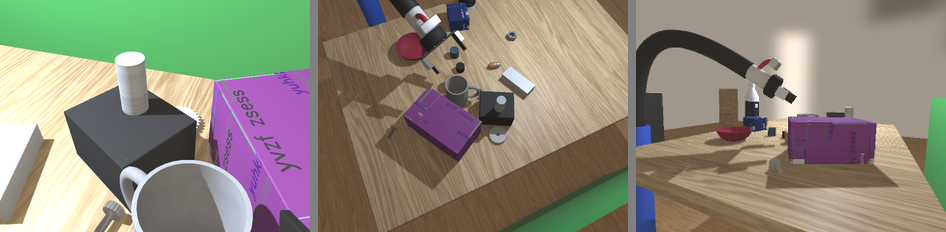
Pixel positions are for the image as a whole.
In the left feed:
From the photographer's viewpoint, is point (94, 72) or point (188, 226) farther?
point (94, 72)

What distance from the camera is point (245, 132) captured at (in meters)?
0.210

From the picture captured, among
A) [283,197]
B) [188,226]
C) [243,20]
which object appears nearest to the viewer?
[283,197]

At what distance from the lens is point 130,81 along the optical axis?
0.255 metres

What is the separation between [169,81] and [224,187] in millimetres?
275

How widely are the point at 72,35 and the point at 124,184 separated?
580 millimetres

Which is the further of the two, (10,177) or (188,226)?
(10,177)

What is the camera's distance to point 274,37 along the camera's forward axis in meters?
0.533

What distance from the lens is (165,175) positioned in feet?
0.629

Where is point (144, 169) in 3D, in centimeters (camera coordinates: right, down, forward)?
(-0.9, 4.7, 25.0)

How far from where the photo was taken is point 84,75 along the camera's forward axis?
1.533ft

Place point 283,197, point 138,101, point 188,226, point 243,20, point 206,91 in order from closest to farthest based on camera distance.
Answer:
point 283,197
point 188,226
point 138,101
point 206,91
point 243,20

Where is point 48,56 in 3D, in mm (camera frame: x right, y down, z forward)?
(-196, -109, 525)

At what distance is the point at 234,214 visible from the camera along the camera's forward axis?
0.186 meters

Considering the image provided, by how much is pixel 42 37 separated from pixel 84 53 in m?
0.128

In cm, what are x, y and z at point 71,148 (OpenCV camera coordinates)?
(-9.8, 3.9, 33.9)

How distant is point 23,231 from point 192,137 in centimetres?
17.8

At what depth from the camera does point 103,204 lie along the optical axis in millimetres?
277

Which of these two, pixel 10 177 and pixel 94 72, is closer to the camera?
pixel 10 177

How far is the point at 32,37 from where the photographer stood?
76.5cm

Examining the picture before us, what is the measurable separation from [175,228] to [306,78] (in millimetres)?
177

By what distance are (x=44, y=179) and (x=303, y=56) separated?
489mm

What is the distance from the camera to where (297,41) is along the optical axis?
522mm
